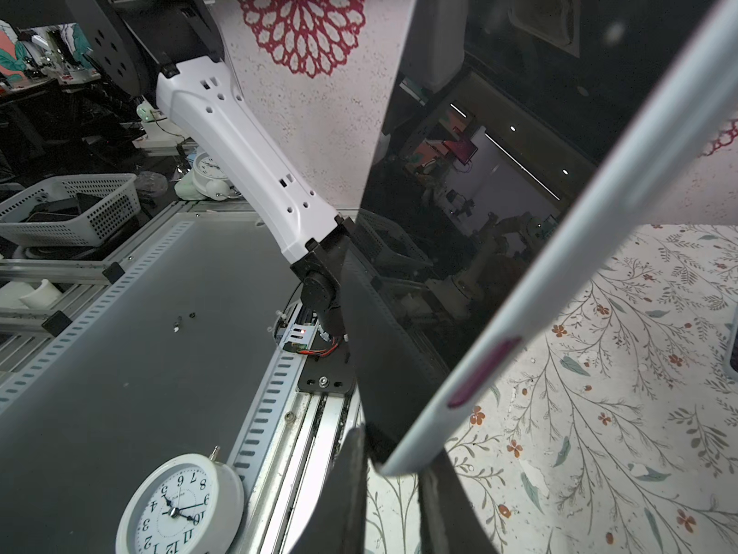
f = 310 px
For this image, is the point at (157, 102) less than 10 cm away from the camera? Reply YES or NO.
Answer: NO
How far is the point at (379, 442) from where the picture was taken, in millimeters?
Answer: 82 mm from the camera.
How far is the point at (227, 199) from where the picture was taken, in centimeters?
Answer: 78.0 cm or so.
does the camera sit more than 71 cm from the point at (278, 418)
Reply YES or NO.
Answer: NO
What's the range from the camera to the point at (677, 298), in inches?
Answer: Close to 15.6 in.
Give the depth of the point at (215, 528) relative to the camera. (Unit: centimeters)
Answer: 27.3 cm, roughly.
